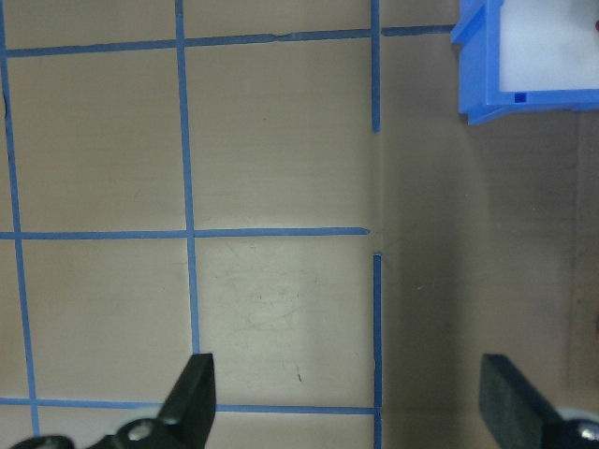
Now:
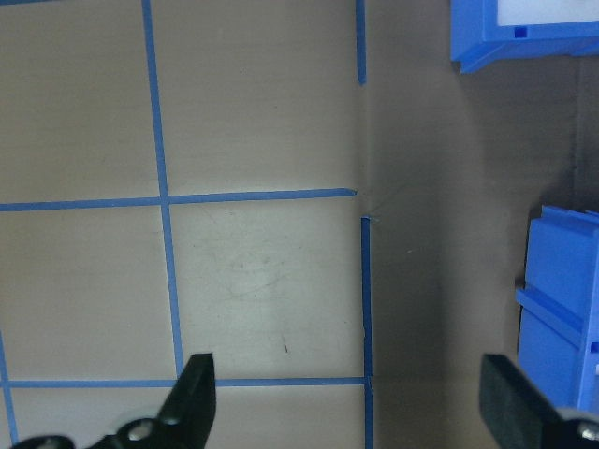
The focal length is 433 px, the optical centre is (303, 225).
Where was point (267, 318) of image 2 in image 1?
[282, 347]
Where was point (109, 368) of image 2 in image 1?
[131, 390]
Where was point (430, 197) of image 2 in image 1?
[438, 238]
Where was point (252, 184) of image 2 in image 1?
[272, 221]
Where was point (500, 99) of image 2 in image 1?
[505, 149]
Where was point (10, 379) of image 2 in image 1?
[38, 397]
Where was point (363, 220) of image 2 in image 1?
[375, 257]
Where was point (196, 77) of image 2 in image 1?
[224, 122]
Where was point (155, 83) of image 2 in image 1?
[187, 127]
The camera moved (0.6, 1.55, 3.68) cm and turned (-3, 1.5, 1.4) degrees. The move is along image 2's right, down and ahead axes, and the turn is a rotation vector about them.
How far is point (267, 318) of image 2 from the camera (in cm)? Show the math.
Same point in image 1: (282, 347)
Lens distortion: small
Without the rotation = (282, 347) rotated by (3, -1.5, -1.4) degrees = (274, 324)
Disparity in x = 274 - 267 = 7 px, too small to triangulate
Depth by eye: about 54.0 cm
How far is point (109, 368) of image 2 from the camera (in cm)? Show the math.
Same point in image 1: (131, 390)
Lens distortion: small
Without the rotation = (131, 390) rotated by (3, -1.5, -1.4) degrees = (125, 370)
Disparity in x = 125 - 109 = 16 px
Pixels from centre = 125 - 303 = -178 px
Depth = (focal length * move right - pixels from centre * move ahead) / disparity = (433 * 0.6 - (-178) * 3.68) / 16 = (259.8 - (-655.04)) / 16 = 914.84 / 16 = 57.2 cm
